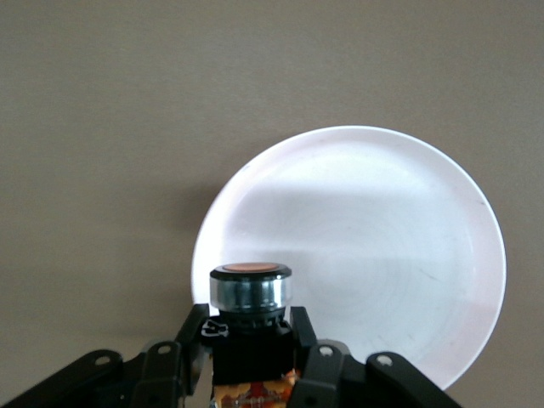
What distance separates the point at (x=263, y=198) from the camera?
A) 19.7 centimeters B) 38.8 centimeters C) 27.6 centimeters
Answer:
A
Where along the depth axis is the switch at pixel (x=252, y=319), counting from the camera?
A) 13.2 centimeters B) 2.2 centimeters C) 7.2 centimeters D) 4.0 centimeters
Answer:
A
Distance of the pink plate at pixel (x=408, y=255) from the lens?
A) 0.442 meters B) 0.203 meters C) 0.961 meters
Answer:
B
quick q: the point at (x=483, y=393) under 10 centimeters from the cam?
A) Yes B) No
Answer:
B
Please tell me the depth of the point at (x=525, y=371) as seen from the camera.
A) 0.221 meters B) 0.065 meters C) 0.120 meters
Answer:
A
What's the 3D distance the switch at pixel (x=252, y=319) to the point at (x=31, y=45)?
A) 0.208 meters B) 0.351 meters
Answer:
A
